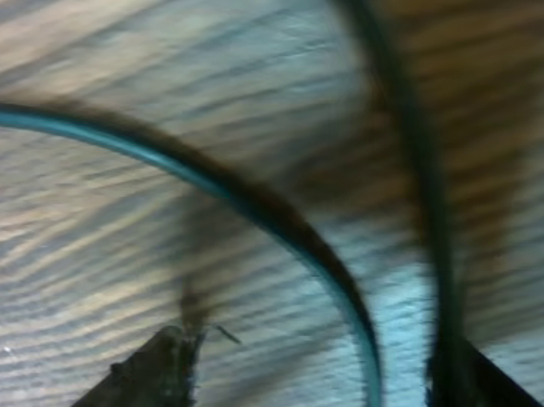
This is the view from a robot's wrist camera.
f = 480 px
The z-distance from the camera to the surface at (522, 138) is 7 centimeters.
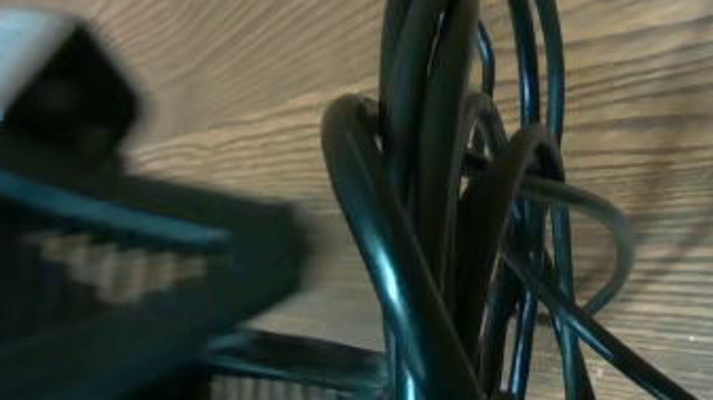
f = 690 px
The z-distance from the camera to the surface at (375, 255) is 7 centimeters.
